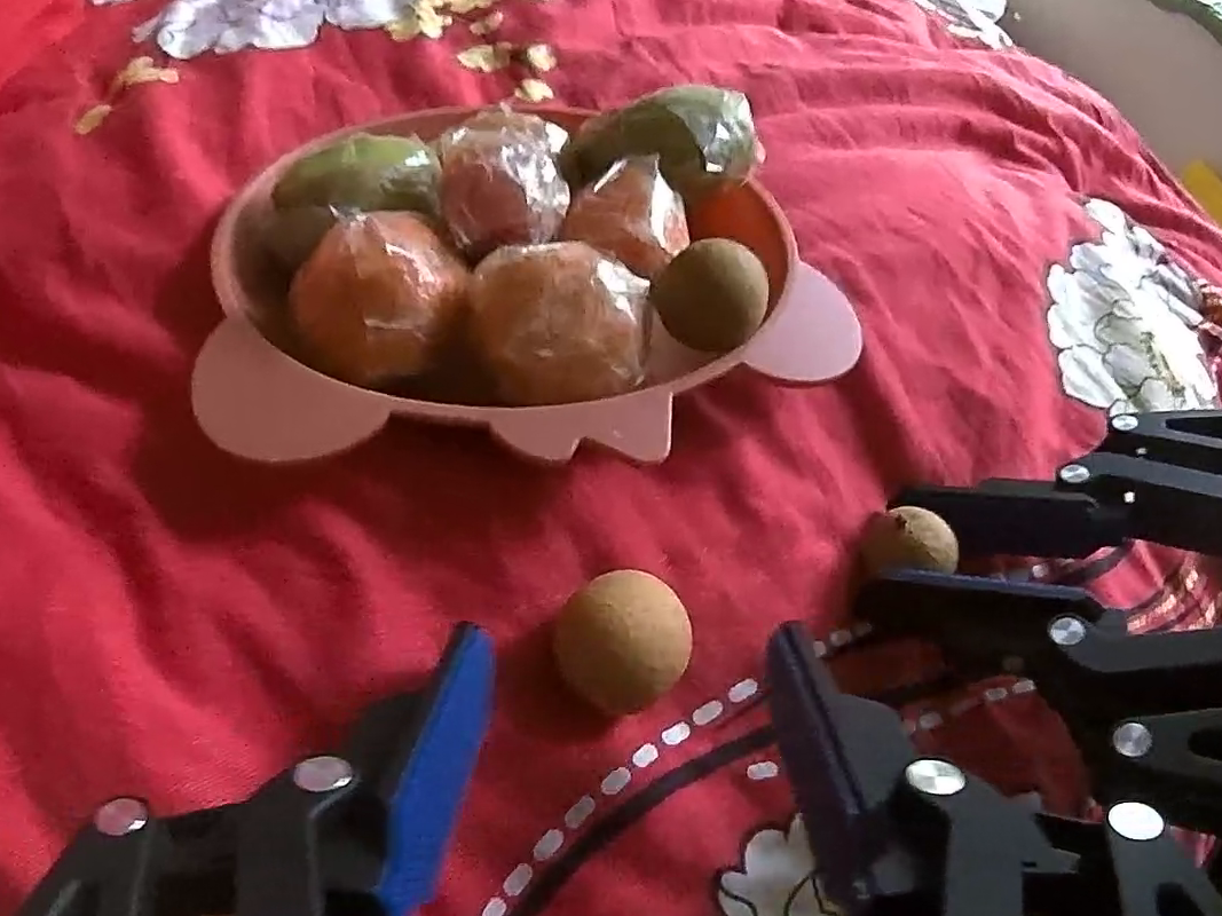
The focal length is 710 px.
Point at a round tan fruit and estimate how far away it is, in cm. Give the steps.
Location: (623, 641)
Edge pixels: (572, 692), (673, 590)
Span in the image = sqrt((673 - 572)^2 + (692 - 590)^2) = 144 px
Physical span: about 2.7 cm
Depth = focal length * physical span / span in the image = 710 * 2.7 / 144 = 13.3 cm
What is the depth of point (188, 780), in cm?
9.5
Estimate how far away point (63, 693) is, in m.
0.093
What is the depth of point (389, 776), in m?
0.076
